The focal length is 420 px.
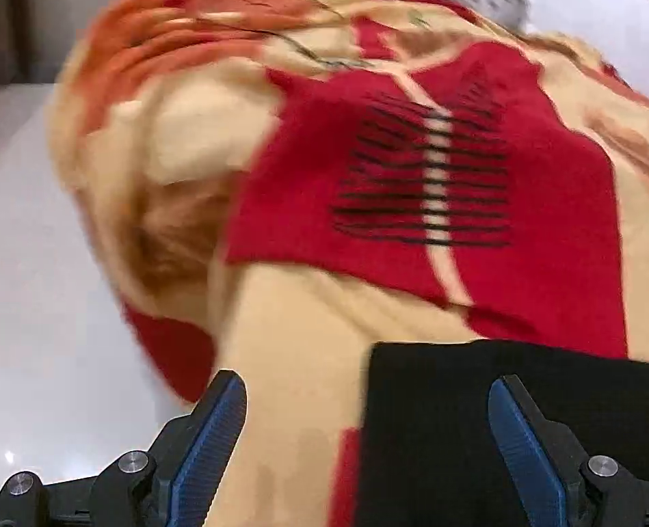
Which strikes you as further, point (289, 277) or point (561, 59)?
point (561, 59)

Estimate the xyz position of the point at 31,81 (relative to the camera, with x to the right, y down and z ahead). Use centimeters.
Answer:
(-105.7, -64.6, 112.9)

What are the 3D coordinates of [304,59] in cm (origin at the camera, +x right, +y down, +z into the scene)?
(-1.8, -15.8, 30.1)

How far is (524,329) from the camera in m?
0.206

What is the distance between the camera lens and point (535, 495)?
70mm

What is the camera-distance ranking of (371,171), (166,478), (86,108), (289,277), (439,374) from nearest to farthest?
(166,478) < (439,374) < (289,277) < (371,171) < (86,108)

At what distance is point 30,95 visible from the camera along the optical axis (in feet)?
3.566

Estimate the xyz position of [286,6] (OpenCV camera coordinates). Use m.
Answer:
(-0.044, -0.260, 0.369)

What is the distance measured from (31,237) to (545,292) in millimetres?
990

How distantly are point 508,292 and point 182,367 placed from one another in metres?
0.358

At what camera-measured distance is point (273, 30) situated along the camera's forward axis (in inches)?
13.02

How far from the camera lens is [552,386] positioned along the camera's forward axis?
17.4cm

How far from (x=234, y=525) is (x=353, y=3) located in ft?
1.565

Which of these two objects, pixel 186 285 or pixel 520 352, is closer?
pixel 520 352

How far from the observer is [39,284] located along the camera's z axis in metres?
0.739

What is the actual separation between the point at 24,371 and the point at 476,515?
81.0 cm

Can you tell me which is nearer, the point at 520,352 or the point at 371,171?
the point at 520,352

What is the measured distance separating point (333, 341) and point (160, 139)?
0.198 m

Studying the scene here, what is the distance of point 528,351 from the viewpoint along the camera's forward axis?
0.604ft

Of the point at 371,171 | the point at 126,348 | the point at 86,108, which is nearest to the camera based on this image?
the point at 371,171

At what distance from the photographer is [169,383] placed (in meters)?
0.459

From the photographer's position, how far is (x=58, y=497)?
6.6cm

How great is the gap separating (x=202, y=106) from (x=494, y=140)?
0.200m
